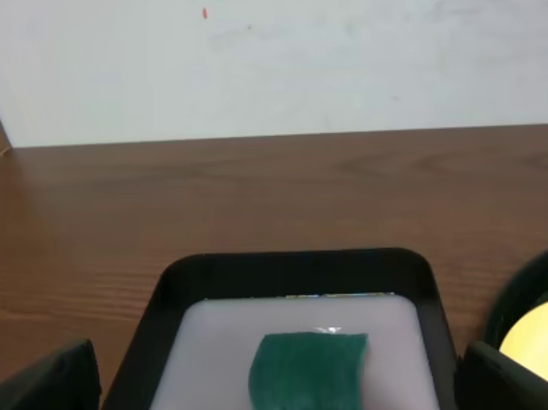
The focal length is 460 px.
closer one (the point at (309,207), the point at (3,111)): point at (309,207)
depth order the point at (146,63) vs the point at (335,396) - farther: point at (146,63)
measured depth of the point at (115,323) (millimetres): 347
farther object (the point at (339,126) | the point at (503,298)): point at (339,126)
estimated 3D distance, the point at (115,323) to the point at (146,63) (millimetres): 372
